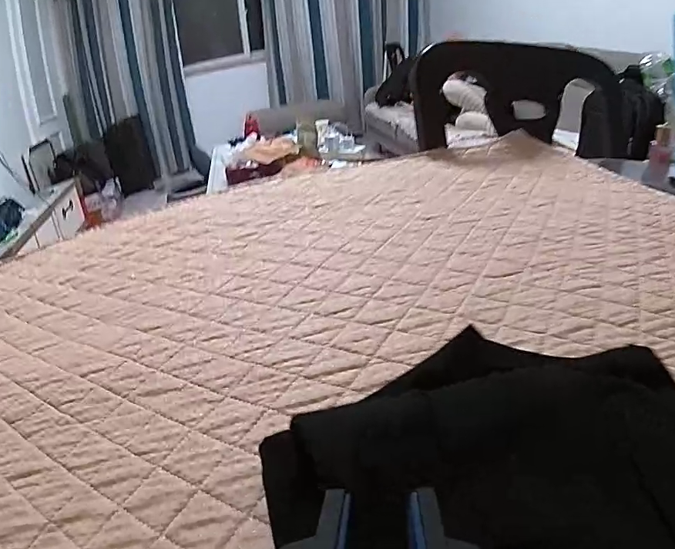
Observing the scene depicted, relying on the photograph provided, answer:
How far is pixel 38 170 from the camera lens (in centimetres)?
284.0

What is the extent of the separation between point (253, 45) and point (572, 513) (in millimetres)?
4473

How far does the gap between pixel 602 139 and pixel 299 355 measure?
751 millimetres

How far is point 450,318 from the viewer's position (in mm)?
299

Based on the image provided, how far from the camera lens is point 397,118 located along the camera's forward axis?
9.897ft

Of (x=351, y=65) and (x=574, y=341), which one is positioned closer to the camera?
(x=574, y=341)

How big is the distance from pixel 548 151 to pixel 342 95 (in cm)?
384.1

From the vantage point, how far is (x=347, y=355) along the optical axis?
0.905ft

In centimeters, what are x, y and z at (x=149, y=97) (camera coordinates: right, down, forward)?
(-165.9, -163.8, 379.0)

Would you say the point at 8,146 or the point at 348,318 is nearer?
the point at 348,318

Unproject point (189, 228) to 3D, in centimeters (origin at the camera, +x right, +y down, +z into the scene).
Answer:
(-16.4, -5.6, 51.1)

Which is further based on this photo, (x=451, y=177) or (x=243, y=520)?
(x=451, y=177)

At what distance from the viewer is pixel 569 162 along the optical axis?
593 mm

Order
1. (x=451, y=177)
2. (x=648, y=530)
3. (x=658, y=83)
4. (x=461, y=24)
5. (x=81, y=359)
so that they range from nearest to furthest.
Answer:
(x=648, y=530)
(x=81, y=359)
(x=451, y=177)
(x=658, y=83)
(x=461, y=24)

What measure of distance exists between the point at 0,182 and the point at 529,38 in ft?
11.18

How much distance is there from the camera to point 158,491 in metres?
0.20

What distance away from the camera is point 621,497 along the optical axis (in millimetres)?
126

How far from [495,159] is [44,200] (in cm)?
260.6

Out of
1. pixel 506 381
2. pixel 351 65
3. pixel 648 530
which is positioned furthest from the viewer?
pixel 351 65

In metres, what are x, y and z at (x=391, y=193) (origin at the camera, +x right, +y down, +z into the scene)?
(0.059, -0.092, 0.529)

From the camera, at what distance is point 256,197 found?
57.0cm

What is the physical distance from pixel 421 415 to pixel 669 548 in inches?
4.11

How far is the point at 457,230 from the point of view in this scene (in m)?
0.42
